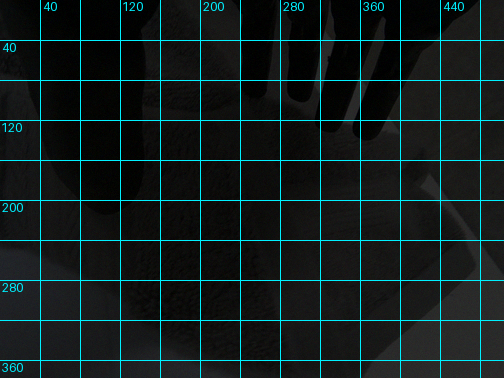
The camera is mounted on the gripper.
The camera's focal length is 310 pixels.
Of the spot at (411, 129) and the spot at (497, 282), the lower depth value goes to the spot at (497, 282).
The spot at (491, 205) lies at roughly 46.9 cm from the camera.
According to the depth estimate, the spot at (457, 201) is 50.3 cm from the camera.
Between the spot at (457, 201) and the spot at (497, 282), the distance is 14.8 cm.
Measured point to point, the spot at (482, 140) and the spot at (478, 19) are 20.4 cm apart.
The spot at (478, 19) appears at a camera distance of 50.6 cm.
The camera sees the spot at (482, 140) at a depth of 48.6 cm.
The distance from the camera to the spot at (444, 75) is 53.7 cm.
